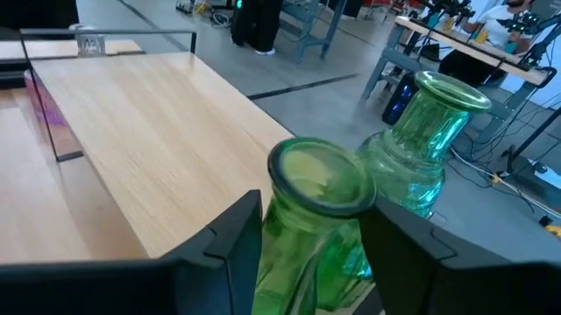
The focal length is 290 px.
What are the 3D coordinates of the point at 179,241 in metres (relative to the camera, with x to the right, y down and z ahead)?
(-0.070, 0.058, 0.198)

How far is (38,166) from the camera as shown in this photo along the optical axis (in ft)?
1.25

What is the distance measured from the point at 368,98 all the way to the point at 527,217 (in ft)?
5.67

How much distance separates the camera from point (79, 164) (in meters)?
0.40

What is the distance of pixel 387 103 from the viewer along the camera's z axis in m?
3.06

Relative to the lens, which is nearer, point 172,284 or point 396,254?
point 172,284

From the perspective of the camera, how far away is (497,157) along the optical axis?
2.82 m

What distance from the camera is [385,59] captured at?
292.5 centimetres

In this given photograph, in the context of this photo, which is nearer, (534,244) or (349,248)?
(349,248)

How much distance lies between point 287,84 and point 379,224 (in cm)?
284.8

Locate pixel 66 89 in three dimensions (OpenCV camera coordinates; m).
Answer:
(-0.218, -0.069, 0.288)

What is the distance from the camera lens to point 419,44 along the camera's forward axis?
3202 mm

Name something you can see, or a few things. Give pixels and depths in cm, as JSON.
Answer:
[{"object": "green vase", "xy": [317, 178], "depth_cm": 9.5}]

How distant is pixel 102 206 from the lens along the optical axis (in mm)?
361

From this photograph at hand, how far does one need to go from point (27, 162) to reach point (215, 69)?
2433 millimetres

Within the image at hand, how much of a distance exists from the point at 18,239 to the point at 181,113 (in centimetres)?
22.2

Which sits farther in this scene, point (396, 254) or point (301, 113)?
point (301, 113)

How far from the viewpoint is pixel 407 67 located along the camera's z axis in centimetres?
279.3
